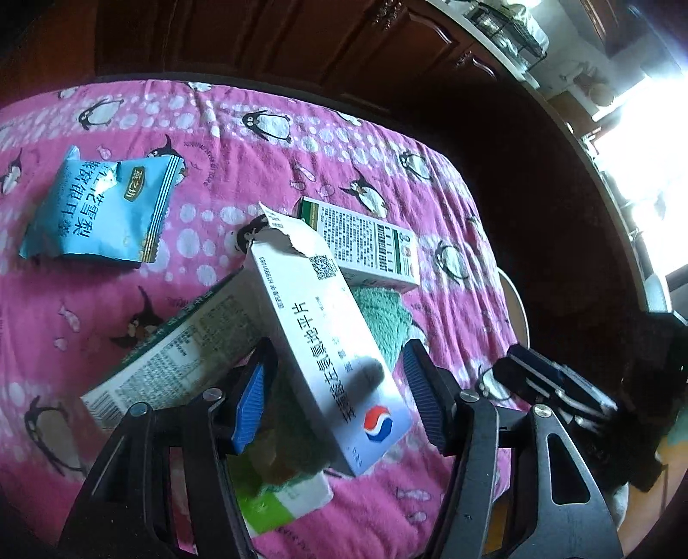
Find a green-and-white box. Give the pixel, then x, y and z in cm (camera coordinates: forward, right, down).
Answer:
(366, 245), at (19.4, 1.9, -2.7)

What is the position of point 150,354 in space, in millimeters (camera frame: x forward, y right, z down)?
(88, -80, 31)

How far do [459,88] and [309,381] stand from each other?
59.43 inches

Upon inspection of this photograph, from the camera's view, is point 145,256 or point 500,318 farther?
point 500,318

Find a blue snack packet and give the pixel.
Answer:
(99, 211)

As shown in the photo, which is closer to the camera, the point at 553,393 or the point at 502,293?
the point at 553,393

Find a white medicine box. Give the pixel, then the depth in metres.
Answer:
(327,344), 0.110 metres

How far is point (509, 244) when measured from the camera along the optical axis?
1113mm

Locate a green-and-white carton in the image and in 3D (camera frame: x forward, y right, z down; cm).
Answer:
(172, 366), at (9.2, -7.1, 3.6)

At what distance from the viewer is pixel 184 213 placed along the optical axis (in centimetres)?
16.4

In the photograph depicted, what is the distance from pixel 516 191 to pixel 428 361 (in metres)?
1.358

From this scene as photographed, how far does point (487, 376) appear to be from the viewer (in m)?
0.240

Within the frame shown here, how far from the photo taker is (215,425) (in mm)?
62

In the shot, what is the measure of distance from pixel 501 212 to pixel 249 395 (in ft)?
4.670

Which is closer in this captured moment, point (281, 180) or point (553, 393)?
point (553, 393)

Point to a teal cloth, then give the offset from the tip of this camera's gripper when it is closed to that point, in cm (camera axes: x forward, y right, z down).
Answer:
(387, 318), offset (3.5, 3.0, -1.2)

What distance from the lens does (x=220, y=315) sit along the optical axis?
109mm

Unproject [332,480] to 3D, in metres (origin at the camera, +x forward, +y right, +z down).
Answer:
(0.139, -0.005, 0.130)

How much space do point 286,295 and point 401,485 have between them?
0.506 feet

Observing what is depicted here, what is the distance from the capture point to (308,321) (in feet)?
0.357

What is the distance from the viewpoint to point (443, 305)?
0.816 feet

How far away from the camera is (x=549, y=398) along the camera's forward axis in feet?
0.354
